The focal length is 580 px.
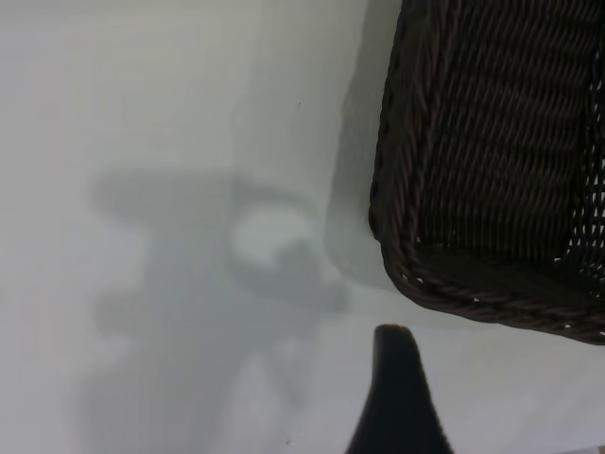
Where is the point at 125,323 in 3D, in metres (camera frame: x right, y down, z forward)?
(-0.117, 0.058, 0.372)

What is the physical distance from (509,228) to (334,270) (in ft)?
0.395

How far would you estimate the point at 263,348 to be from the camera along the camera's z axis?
388 mm

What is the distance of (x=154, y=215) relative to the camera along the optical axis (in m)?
0.373

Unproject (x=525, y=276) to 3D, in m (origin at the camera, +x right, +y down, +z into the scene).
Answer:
(0.132, 0.026, 0.357)

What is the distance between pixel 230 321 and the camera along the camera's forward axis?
383 millimetres

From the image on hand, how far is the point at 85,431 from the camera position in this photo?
370 millimetres

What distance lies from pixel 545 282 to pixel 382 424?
29.5 cm

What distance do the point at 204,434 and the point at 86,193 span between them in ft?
0.569

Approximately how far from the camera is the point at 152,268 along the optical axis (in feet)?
1.228

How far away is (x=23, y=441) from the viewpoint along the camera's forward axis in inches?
14.33

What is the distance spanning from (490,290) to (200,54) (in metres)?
0.231

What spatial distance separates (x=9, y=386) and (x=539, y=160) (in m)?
0.371

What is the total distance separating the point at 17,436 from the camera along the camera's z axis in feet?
1.192

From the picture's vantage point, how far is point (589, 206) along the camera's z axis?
1.294 feet

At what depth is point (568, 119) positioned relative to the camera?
39.5cm

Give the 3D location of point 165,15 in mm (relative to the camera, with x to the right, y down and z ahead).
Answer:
(-91, -139, 370)

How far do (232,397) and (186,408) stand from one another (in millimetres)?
30
